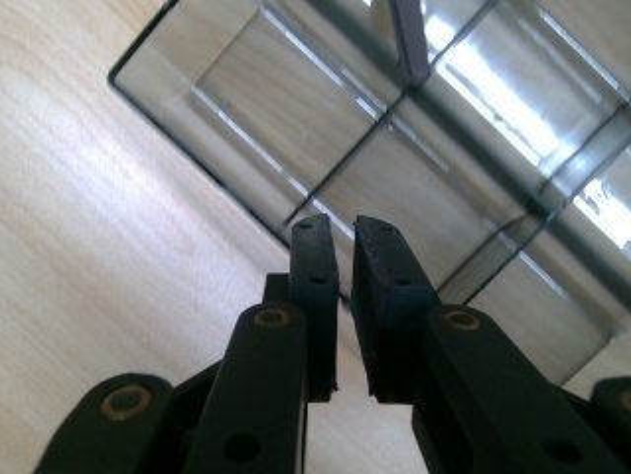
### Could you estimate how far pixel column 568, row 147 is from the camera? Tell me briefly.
I'd estimate 6.1 inches.

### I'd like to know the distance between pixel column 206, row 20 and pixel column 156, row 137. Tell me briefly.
It comes to 1.8 inches.

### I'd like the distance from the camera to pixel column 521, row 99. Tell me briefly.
That's 6.0 inches.

